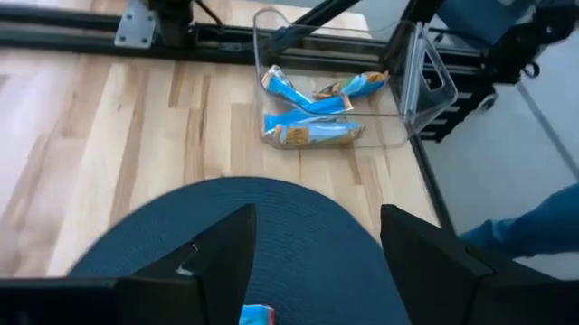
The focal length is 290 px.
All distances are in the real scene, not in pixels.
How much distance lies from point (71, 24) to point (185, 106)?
227 mm

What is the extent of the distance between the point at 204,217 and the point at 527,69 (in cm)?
65.6

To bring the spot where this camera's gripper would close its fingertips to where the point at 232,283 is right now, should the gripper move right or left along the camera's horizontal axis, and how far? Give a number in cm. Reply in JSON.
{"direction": "left", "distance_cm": 2.6}

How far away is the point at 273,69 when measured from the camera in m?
0.443

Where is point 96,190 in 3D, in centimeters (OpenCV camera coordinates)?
(-22.4, 2.9, 33.2)

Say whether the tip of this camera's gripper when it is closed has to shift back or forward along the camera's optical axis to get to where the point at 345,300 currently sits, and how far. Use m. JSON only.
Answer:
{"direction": "forward", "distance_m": 0.208}

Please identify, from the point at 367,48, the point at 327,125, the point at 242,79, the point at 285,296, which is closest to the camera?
the point at 285,296

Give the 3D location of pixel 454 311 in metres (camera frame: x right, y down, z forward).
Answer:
(0.036, 0.033, 0.065)

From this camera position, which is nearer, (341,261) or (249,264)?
(249,264)

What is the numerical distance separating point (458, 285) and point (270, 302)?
27.4cm

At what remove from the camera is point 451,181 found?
5.065ft

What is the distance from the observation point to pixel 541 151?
70.37 inches

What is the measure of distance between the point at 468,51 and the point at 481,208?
119.5 cm

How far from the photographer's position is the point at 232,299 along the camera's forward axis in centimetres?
7.8

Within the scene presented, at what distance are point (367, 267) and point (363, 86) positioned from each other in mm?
277

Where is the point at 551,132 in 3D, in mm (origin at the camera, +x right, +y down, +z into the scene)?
(1683, -215, 1880)

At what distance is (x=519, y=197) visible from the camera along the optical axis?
157.7cm

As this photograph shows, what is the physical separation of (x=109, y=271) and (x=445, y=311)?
32.1 centimetres

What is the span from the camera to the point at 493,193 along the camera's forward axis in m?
1.554

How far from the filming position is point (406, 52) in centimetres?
46.6

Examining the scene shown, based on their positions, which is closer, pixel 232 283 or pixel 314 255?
pixel 232 283

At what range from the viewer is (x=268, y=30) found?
456mm

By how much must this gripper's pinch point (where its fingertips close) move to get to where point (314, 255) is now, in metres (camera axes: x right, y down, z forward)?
(0.016, 0.084, 0.228)

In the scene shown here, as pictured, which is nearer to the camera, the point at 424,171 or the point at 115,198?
the point at 115,198

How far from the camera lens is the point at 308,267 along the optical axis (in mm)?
329

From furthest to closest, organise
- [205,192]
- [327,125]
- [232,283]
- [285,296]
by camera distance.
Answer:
[327,125] > [205,192] > [285,296] > [232,283]

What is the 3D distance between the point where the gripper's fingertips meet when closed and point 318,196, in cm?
26.9
